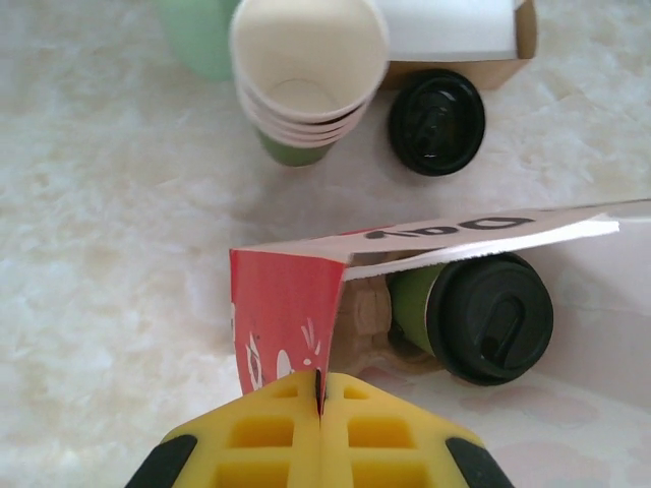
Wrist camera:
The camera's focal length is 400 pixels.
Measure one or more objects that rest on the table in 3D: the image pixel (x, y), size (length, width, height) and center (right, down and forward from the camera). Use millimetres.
black plastic lid: [436, 124], [89, 85, 47], [101, -105, 370] mm

